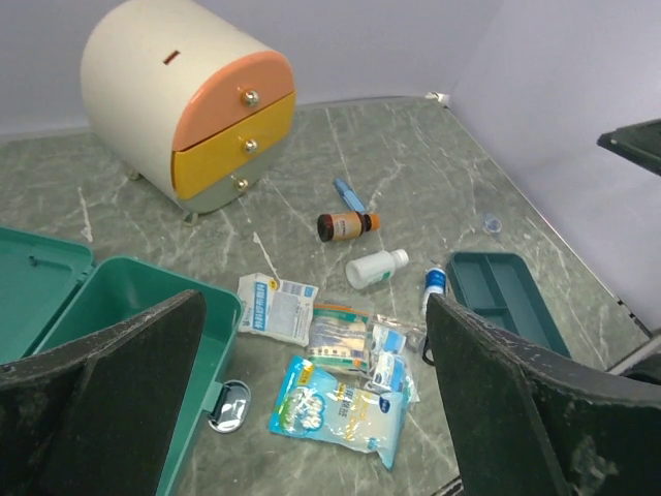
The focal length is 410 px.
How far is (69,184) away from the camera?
0.601 metres

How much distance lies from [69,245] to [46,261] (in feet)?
0.110

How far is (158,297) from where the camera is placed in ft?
1.532

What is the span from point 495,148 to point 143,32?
32.02 inches

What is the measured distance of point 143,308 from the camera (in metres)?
0.493

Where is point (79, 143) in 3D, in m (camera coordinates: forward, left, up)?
(0.650, 0.407, 0.175)

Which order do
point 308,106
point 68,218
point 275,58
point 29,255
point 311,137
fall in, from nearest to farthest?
point 29,255, point 275,58, point 68,218, point 311,137, point 308,106

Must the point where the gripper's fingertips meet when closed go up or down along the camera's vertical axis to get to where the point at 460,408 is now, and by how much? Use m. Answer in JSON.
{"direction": "down", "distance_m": 0.025}

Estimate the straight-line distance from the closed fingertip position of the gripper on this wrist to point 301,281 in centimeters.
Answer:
46.4

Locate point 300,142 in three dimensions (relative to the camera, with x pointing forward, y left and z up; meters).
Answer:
(0.793, 0.057, 0.213)

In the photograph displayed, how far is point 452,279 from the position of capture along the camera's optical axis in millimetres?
678

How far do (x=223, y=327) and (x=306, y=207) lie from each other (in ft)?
0.918

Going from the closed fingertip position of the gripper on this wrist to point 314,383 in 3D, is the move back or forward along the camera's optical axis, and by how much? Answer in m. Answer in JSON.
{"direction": "forward", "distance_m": 0.355}

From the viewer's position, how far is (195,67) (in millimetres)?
441

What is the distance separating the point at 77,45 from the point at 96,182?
0.642 ft

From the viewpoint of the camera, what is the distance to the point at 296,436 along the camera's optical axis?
476 mm

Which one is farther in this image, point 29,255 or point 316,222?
point 316,222

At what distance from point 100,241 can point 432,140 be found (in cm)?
70.0

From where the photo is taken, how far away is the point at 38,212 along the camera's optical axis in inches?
22.16

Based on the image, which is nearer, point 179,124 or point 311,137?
point 179,124

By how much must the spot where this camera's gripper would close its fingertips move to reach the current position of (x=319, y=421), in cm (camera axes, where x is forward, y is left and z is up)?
(33.3, 1.3, -18.5)

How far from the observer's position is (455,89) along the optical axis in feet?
3.437

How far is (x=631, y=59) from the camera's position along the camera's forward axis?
703mm

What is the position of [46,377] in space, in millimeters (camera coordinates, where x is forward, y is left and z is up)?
(70, 49, -22)

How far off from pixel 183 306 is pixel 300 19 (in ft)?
2.352

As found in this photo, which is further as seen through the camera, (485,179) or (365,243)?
(485,179)

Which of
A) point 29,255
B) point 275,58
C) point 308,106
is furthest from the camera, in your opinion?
point 308,106
